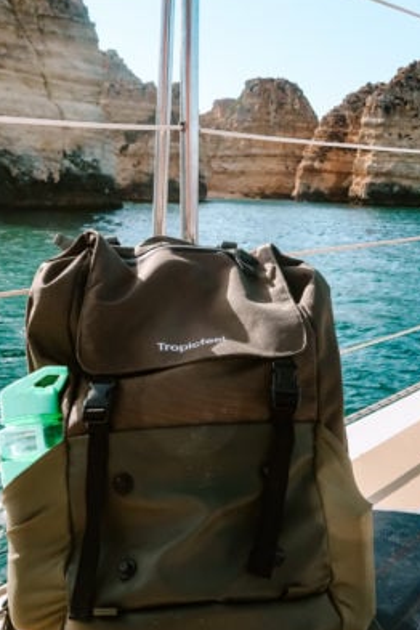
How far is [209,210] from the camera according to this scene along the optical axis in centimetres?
3248

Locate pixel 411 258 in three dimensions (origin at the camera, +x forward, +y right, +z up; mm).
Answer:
(13833, 4766, 1324)

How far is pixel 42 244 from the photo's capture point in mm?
12211

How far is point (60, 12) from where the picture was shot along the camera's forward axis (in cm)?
2120

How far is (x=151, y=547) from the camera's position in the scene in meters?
0.52

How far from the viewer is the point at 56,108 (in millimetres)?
20946

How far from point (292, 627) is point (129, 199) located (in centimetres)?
3628

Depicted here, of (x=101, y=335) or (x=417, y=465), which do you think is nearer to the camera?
(x=101, y=335)

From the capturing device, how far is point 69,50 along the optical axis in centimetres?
2142

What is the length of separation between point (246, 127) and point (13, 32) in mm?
27680

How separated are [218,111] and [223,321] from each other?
174 feet

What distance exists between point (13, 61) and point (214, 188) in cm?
2623

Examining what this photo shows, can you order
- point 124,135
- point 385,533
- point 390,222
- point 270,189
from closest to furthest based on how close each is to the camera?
point 385,533 < point 390,222 < point 124,135 < point 270,189

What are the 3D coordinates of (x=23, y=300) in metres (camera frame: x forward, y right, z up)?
(6.96, -2.26, 0.17)

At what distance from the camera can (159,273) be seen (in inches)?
24.0

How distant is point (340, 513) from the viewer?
563 millimetres

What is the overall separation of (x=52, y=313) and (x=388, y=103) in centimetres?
3464

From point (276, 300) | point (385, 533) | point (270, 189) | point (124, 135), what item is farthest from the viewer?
point (270, 189)

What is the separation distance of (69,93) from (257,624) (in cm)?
2323

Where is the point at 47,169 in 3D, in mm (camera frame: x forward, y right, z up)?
(19831, -5586, 4994)

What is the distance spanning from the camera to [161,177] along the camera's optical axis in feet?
3.22

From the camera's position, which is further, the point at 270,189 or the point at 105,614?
the point at 270,189
